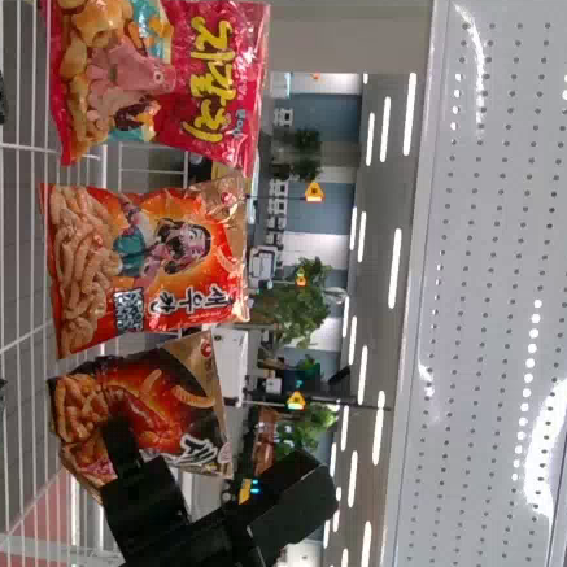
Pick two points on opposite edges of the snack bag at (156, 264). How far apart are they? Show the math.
Real span ≈ 20.0 cm
Edges: (50, 271), (244, 260)
Apparent span = √((244 − 50)² + (271 − 260)²) = 194 px
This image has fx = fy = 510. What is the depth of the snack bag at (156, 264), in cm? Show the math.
Distance = focal length × real span / apparent span = 510 × 20.0 / 194 = 52.6 cm
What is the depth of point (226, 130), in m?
0.499
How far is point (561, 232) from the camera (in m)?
0.508
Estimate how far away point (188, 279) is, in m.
0.519
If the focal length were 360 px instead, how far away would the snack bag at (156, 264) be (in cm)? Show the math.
Distance = focal length × real span / apparent span = 360 × 20.0 / 194 = 37.1 cm
